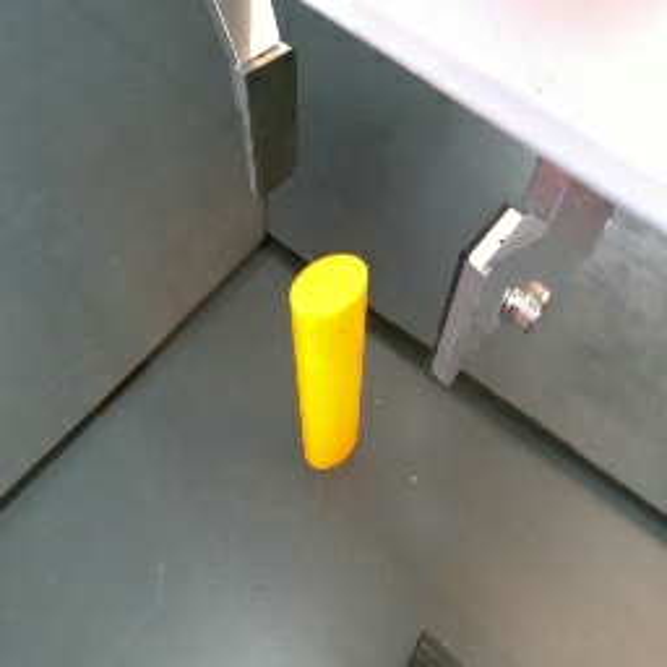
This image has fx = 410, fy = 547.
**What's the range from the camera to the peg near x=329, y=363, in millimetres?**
176 mm

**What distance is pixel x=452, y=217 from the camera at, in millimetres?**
259 mm

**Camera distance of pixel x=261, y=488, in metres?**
0.231 m

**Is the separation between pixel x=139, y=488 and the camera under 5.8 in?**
no

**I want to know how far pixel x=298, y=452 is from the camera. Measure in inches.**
9.5 in

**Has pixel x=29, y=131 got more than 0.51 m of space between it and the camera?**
no

